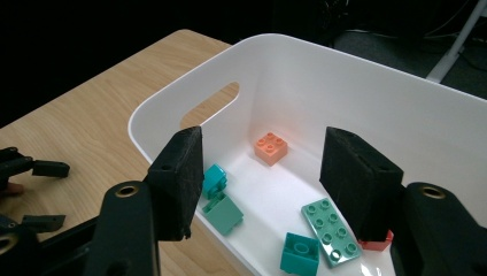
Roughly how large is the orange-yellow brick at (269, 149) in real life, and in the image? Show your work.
Physical size ≈ 3.7 cm
Edge pixels: (260, 158), (281, 138)
Size in pixels = √((281 - 260)² + (158 - 138)²) = 29 px
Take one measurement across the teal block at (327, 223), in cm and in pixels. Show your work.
Physical size ≈ 6.3 cm
Edge pixels: (316, 201), (346, 260)
Size in pixels = √((346 - 316)² + (260 - 201)²) = 66 px
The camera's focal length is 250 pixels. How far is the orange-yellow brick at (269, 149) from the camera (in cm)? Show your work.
Depth = focal length · physical size / size in pixels = 250 · 3.7 / 29 = 31.9 cm
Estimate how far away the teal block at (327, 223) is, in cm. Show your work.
Depth = focal length · physical size / size in pixels = 250 · 6.3 / 66 = 23.9 cm
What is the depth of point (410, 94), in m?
0.196
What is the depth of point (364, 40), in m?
1.654
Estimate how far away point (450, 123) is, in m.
0.186
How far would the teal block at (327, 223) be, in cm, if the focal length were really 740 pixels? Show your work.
Depth = focal length · physical size / size in pixels = 740 · 6.3 / 66 = 70.6 cm
